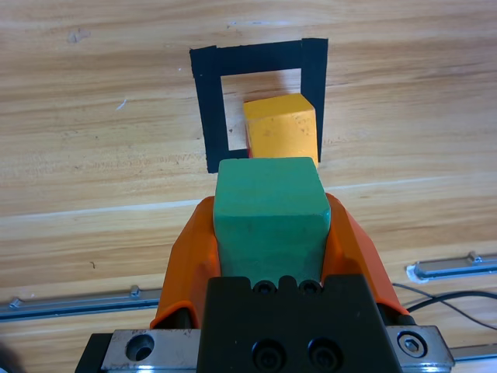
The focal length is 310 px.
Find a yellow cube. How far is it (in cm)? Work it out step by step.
Pixel: (281, 129)
Edge pixels: (247, 134), (316, 129)
Span in the image = sqrt((316 - 247)^2 + (134 - 129)^2) = 69 px
Actual span: about 4.0 cm
Depth = focal length * actual span / span in the image = 310 * 4.0 / 69 = 18.0 cm
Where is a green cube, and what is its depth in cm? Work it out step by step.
Pixel: (269, 212)
Edge pixels: (213, 223), (330, 219)
Span in the image = sqrt((330 - 213)^2 + (223 - 219)^2) = 117 px
Actual span: about 4.0 cm
Depth = focal length * actual span / span in the image = 310 * 4.0 / 117 = 10.6 cm
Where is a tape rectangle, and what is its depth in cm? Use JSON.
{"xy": [207, 102], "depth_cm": 24.3}
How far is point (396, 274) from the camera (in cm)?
36.2
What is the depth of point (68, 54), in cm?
21.9
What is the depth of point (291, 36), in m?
0.222
